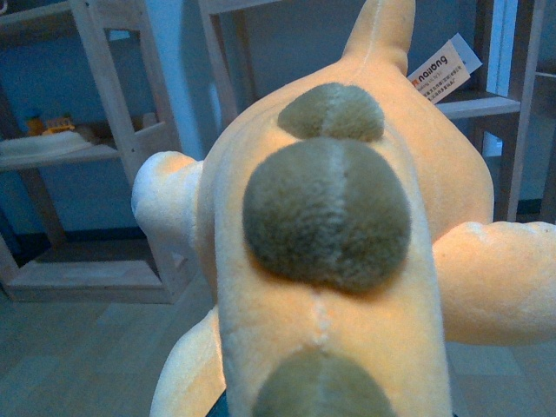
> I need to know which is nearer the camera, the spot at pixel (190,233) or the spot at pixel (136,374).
the spot at pixel (190,233)
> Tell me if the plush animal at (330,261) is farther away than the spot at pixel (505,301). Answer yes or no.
no
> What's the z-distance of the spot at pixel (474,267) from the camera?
10.4 cm
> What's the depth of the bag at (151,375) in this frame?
not visible
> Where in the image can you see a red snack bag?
red snack bag not found
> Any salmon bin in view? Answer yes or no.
no
